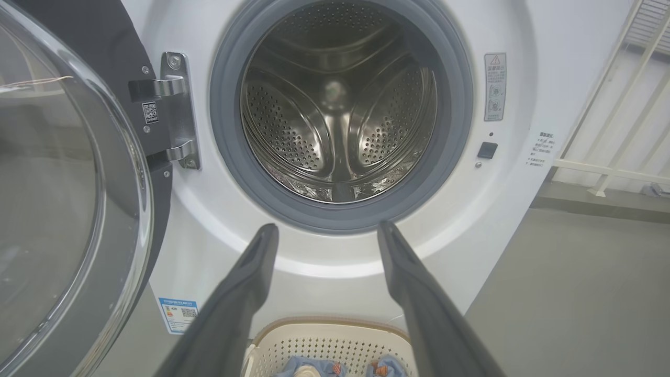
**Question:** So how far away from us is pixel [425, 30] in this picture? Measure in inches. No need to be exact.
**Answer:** It's roughly 11 in from the lens.

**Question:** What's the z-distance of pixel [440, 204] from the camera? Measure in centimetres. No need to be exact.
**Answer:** Close to 40 cm.

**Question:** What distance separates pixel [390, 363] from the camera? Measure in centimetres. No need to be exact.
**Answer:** Looks like 46 cm.

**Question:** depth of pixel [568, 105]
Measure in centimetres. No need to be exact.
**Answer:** It's 31 cm away.

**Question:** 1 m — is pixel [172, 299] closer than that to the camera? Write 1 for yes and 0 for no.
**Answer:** 1

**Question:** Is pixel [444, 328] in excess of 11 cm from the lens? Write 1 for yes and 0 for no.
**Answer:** 0

